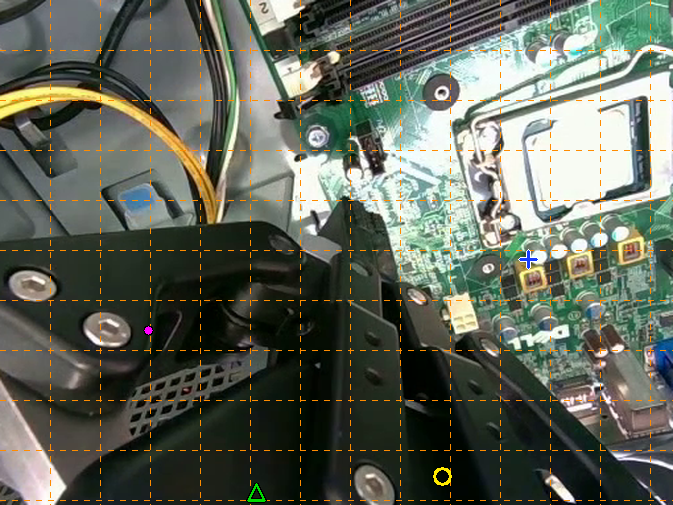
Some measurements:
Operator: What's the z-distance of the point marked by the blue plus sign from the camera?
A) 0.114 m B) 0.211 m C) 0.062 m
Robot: B)
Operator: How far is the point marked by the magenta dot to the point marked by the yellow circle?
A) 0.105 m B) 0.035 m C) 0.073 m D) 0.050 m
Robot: D)
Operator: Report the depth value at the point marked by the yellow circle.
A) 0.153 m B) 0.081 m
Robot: B)
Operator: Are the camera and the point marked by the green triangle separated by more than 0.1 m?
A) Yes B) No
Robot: B)
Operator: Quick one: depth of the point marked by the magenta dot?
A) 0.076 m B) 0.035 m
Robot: A)
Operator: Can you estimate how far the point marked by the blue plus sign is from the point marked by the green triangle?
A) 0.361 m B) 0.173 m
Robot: B)
